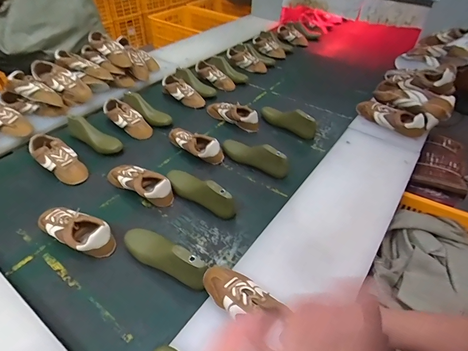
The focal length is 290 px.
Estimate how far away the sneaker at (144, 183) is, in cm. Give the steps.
Opposite edges: (110, 170), (173, 200)
Physical size parallel to the image plane ≈ 20.1 cm
Size in the image = √((173 − 110)² + (200 − 170)²) = 70 px
Distance from the camera = focal length × physical size / size in the image = 290 × 20.1 / 70 = 83.3 cm
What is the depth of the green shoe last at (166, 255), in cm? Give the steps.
Opposite edges: (124, 235), (203, 275)
Physical size parallel to the image plane ≈ 20.3 cm
Size in the image = √((203 − 124)² + (275 − 235)²) = 89 px
Distance from the camera = focal length × physical size / size in the image = 290 × 20.3 / 89 = 66.1 cm
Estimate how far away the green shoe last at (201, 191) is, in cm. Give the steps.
Opposite edges: (167, 173), (235, 209)
Physical size parallel to the image plane ≈ 21.4 cm
Size in the image = √((235 − 167)² + (209 − 173)²) = 77 px
Distance from the camera = focal length × physical size / size in the image = 290 × 21.4 / 77 = 80.6 cm
